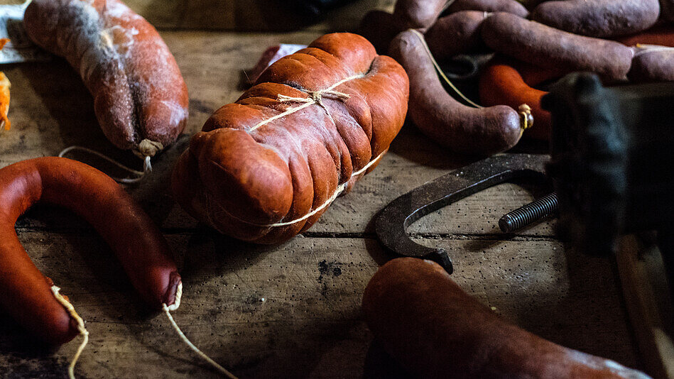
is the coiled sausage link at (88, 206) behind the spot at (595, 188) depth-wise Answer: yep
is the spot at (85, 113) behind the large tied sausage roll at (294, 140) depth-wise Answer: yep
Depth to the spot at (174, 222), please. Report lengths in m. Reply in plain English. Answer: The distance from the camera to the spot at (174, 222) is 0.61 m.
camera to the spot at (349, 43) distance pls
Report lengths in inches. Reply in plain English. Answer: The range from the camera to the spot at (349, 43) is 24 in.
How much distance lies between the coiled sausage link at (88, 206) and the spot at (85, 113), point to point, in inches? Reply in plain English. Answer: The segment joining the coiled sausage link at (88, 206) and the spot at (85, 113) has a length of 5 in.
